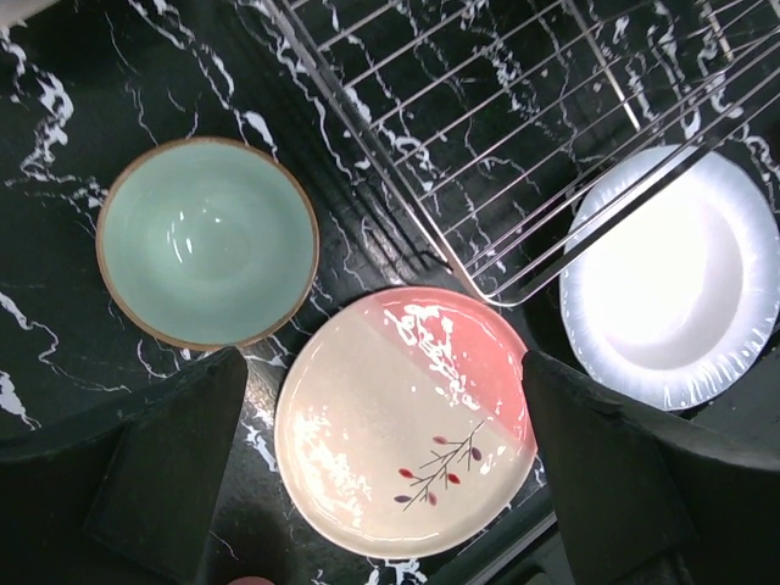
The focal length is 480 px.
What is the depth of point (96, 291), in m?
0.312
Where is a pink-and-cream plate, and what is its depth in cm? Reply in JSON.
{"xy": [407, 444], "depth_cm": 36.4}
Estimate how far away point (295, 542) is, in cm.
35.6
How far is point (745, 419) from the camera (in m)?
0.446
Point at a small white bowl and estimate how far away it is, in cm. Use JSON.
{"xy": [670, 301], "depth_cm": 39.9}
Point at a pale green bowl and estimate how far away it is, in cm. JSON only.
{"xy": [210, 240], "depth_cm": 29.9}
